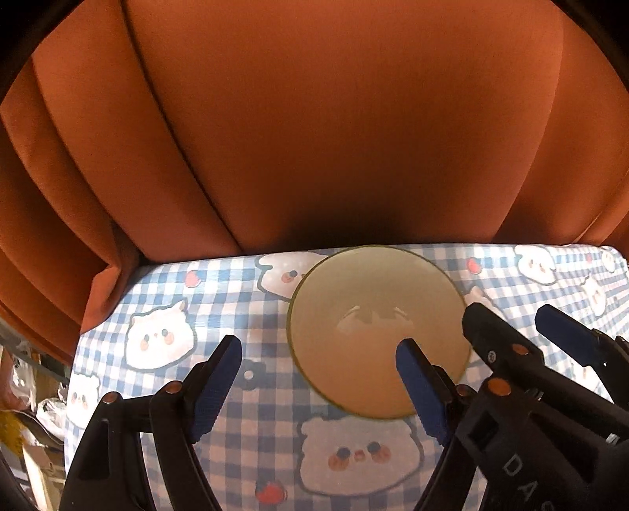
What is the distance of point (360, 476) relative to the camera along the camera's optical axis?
142mm

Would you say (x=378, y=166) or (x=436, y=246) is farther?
(x=436, y=246)

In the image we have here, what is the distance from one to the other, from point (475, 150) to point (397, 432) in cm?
26.5

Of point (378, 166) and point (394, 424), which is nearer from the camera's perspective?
point (394, 424)

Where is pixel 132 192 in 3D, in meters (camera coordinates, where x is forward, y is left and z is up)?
(0.165, 0.170, 0.076)

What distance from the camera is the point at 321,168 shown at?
0.198 meters

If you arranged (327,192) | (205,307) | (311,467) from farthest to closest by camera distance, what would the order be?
(205,307)
(327,192)
(311,467)

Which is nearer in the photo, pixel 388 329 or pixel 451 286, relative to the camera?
pixel 451 286

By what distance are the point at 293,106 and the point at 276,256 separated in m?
0.170

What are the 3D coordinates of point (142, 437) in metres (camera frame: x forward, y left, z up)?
(0.153, 0.175, -0.164)

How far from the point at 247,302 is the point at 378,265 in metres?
0.140

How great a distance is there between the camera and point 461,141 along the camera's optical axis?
16.6 centimetres

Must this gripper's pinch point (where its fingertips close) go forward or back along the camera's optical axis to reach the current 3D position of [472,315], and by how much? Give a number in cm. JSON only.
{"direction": "back", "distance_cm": 4.4}

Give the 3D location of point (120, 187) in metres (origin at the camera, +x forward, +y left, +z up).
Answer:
(0.156, 0.179, 0.080)

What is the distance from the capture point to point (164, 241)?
0.785ft

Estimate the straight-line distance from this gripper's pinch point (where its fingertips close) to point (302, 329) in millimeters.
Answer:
36

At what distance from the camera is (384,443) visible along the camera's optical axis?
159mm

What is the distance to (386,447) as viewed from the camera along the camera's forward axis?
0.512 ft

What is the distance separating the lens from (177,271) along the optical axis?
0.899 ft

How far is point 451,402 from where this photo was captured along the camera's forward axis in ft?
0.202

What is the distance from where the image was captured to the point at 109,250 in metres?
0.190

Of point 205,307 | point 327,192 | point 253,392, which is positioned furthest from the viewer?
point 205,307

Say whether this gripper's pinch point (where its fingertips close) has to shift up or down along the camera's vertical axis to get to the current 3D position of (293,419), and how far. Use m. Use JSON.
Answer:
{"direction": "down", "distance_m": 0.086}

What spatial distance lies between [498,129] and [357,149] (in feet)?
0.471

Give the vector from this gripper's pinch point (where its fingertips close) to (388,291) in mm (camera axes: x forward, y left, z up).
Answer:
(63, -59, 21)

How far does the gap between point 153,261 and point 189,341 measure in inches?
5.62

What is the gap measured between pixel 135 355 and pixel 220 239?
0.564 feet
